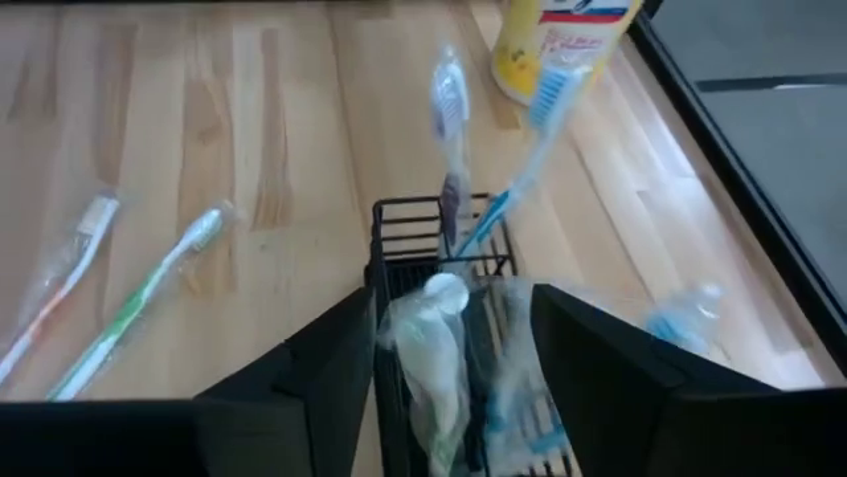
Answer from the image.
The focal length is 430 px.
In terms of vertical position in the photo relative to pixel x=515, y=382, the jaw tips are further up.
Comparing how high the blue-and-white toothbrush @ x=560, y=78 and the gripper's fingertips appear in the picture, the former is higher.
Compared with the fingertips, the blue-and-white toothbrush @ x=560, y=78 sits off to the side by 4.7 cm right.
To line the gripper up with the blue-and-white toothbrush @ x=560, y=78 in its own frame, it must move 5.3 cm up.
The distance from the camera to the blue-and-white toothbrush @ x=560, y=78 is 17.7 cm.
